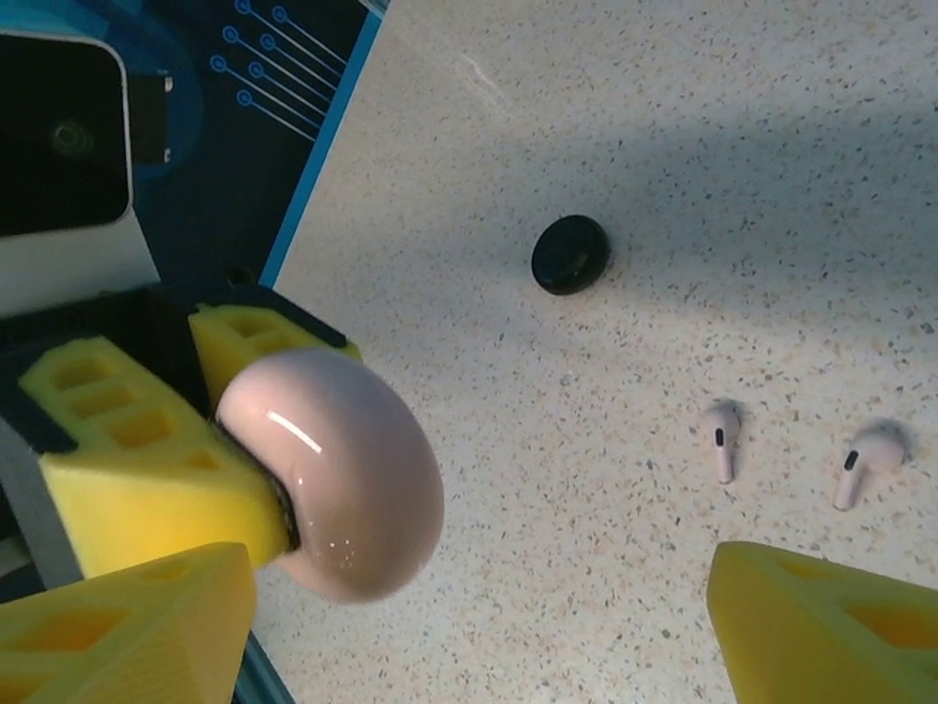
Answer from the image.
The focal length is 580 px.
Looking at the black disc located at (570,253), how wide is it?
0.048m
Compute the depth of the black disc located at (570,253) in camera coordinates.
0.331m
